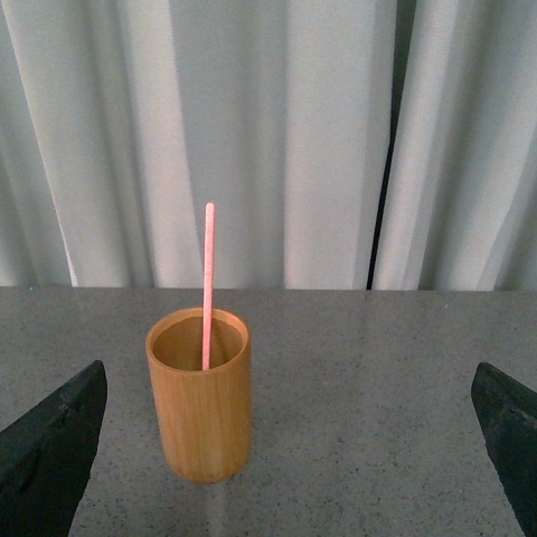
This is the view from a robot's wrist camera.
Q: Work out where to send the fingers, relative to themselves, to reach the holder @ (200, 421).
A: Using the gripper's own axes, the move from the fingertips to the holder is 4.2 cm to the left, 19.6 cm down and 16.0 cm forward.
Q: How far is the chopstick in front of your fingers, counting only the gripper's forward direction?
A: In the gripper's forward direction, the gap from the tips to the chopstick measures 24.2 cm.
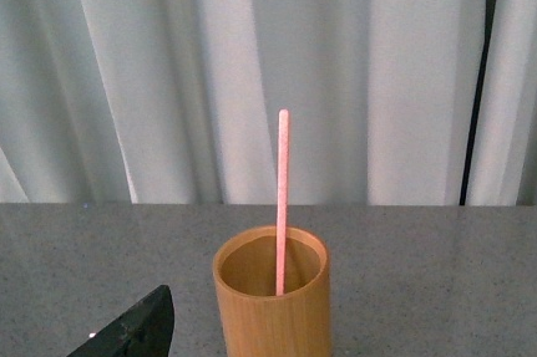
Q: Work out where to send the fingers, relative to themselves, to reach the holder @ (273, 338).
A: Using the gripper's own axes, the move from the fingertips to the holder is 4.4 cm to the left, 18.2 cm down and 15.9 cm forward.
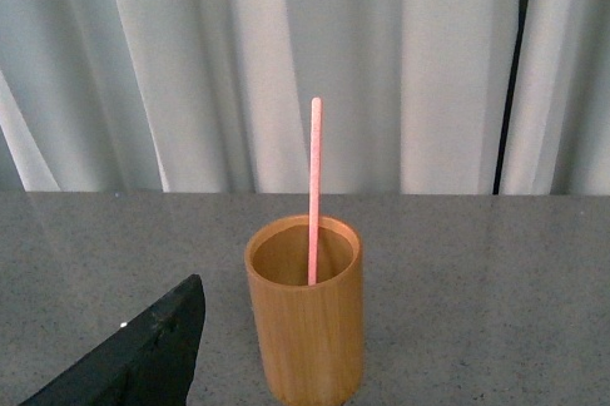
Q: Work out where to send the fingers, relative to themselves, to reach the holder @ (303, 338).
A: Using the gripper's own axes, the move from the fingertips to the holder is 4.6 cm to the left, 19.1 cm down and 15.9 cm forward.
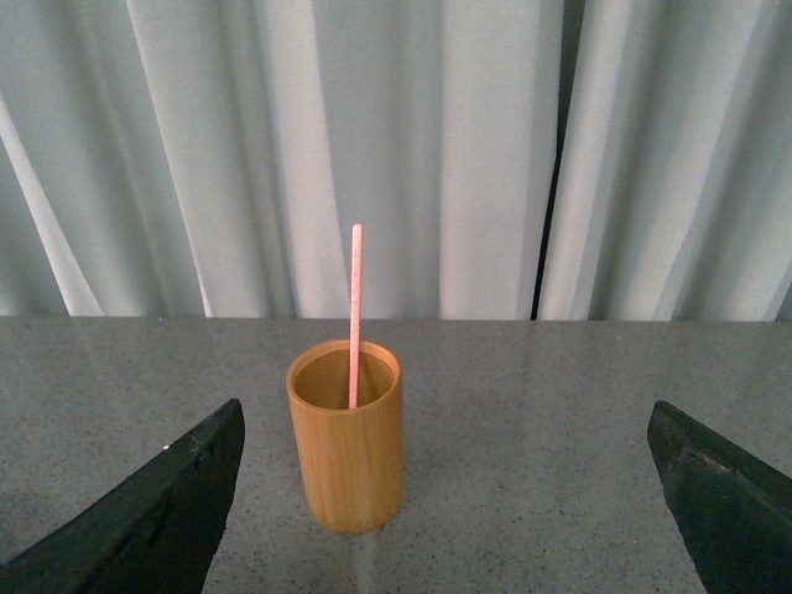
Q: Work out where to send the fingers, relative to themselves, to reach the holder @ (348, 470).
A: Using the gripper's own axes, the move from the fingertips to the holder is 4.2 cm to the left, 20.1 cm down and 16.0 cm forward.
